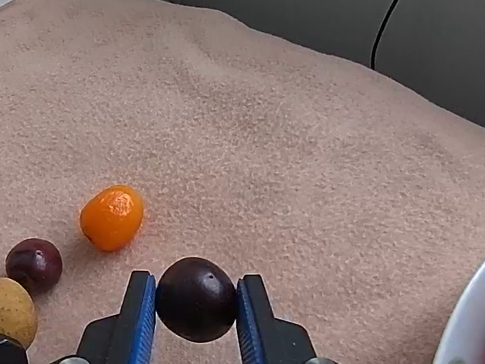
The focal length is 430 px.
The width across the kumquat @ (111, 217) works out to 2.9 cm.
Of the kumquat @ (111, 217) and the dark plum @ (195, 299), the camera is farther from the kumquat.
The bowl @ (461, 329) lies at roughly 11.2 cm from the camera.
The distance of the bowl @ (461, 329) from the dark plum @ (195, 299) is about 8.7 cm.
